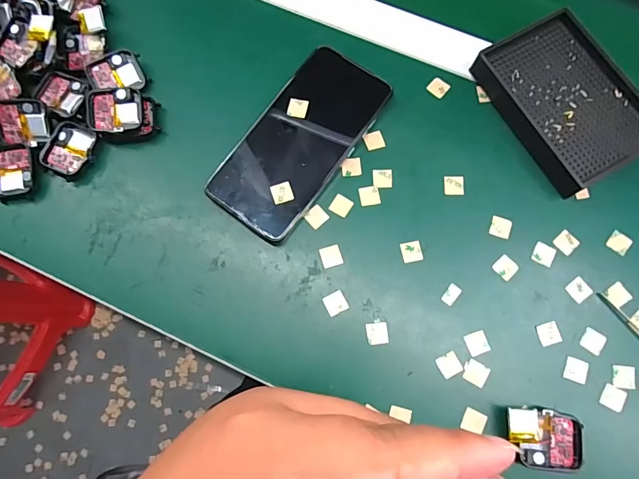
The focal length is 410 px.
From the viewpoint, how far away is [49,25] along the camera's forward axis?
341 mm

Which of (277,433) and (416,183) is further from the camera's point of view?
(416,183)

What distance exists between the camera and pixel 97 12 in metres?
0.354

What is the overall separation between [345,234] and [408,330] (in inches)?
3.43

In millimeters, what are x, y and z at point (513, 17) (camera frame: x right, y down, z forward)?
(170, -194, 359)

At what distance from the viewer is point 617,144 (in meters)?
0.325

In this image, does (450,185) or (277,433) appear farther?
(450,185)

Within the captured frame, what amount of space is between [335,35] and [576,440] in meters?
0.371

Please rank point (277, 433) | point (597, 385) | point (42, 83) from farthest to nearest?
1. point (42, 83)
2. point (597, 385)
3. point (277, 433)

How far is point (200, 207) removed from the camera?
33.4 centimetres

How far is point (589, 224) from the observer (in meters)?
0.323

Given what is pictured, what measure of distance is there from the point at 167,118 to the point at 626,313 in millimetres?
398

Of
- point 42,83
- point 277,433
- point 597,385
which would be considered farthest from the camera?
point 42,83

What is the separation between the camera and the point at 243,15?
0.377 m

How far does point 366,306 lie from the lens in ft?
1.028

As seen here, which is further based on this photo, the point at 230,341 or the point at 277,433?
the point at 230,341

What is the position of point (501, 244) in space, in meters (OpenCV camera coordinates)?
(0.143, 0.004, 0.322)

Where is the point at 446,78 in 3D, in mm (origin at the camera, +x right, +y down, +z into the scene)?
(110, -140, 356)

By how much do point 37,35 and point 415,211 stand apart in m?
0.341

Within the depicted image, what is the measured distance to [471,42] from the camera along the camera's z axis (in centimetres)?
36.0

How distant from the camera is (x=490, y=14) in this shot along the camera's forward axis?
0.359 m

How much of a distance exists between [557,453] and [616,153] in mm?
230

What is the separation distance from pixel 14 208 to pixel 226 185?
0.173 m
